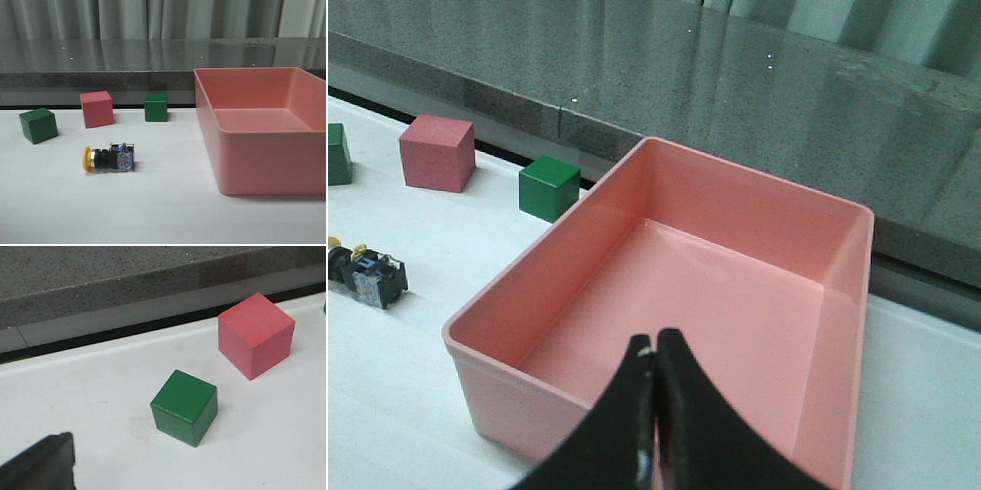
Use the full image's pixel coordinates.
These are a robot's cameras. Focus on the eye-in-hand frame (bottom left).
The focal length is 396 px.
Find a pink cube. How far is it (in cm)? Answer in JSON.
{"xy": [256, 334], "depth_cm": 41.8}
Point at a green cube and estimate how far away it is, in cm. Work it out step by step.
Location: (186, 406)
Opposite edges: (170, 435), (198, 378)
Size in the image = sqrt((198 - 170)^2 + (435 - 378)^2) = 64 px
True size: about 6.6 cm
Depth = focal length * true size / size in the image = 396 * 6.6 / 64 = 40.8 cm
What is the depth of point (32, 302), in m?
0.425
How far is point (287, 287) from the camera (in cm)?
51.2
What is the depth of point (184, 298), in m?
0.485
